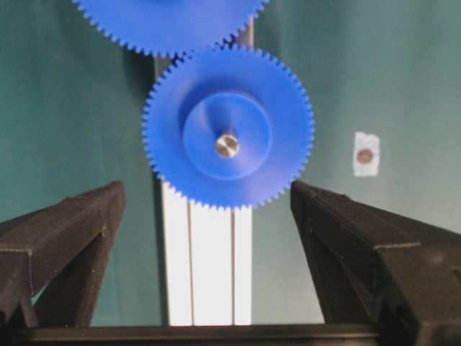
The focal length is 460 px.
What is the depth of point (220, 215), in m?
0.312
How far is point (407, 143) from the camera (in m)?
0.323
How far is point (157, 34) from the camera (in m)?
0.254
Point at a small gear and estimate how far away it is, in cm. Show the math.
Pixel: (227, 124)
Edge pixels: (143, 117), (313, 136)
Size in the image = sqrt((313 - 143)^2 + (136 - 117)^2) = 171 px
Real size ≈ 10.0 cm
Depth = focal length * real size / size in the image = 460 * 10.0 / 171 = 26.9 cm
